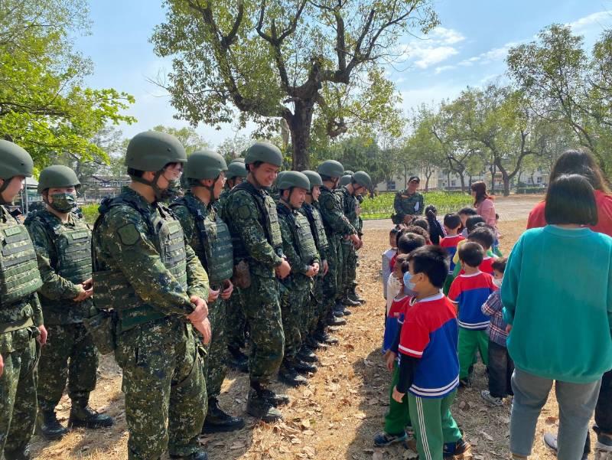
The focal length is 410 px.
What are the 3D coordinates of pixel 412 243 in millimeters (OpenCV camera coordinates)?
(1052, 128, 4082)

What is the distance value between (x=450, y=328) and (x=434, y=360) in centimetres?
25

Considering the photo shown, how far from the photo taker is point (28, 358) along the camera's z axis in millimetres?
2955

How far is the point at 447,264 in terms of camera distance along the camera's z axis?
297cm

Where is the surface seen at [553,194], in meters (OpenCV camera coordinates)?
(1.57, -0.23, 2.63)

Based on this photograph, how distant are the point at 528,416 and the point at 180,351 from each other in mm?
2342

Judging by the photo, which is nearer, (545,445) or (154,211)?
(154,211)

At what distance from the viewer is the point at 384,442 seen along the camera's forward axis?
3525 mm

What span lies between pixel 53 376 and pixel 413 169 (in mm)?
74613

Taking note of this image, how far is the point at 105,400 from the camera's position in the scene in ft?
14.9

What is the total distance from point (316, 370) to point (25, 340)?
3204mm

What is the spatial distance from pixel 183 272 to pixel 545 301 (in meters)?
2.31

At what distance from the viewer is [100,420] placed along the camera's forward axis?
398 cm

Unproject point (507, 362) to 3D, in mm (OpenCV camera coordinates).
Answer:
(2019, 1325, 4148)

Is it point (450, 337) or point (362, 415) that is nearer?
point (450, 337)

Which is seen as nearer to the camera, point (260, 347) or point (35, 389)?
point (35, 389)

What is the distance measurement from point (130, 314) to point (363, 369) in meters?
3.42

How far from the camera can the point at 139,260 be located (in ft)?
7.91

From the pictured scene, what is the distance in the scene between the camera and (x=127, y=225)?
7.92ft

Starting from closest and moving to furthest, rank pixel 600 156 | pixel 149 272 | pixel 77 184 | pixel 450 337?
pixel 149 272
pixel 450 337
pixel 77 184
pixel 600 156

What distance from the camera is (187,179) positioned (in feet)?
11.9

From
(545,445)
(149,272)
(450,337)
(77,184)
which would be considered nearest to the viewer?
(149,272)

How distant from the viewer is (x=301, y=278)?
478 cm
